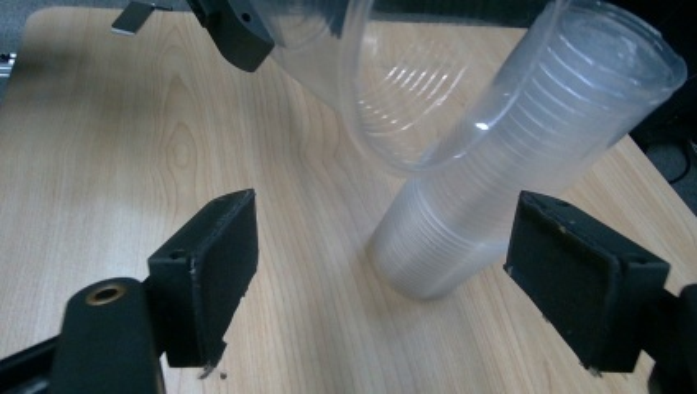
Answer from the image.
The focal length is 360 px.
[INFO] 3D dist the surface at column 97, row 174 to the surface at column 523, row 105: 10.6 in
[INFO] real distance the surface at column 489, row 119 to the surface at column 633, row 209: 11.9 in
[INFO] depth to the surface at column 489, row 119: 5.7 in
[INFO] the surface at column 97, row 174 behind the surface at column 655, row 304 (depth): 7.2 in
